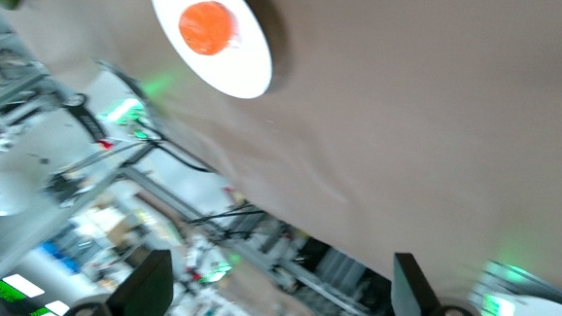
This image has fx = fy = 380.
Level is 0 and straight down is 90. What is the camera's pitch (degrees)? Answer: 27
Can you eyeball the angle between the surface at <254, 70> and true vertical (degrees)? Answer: 62
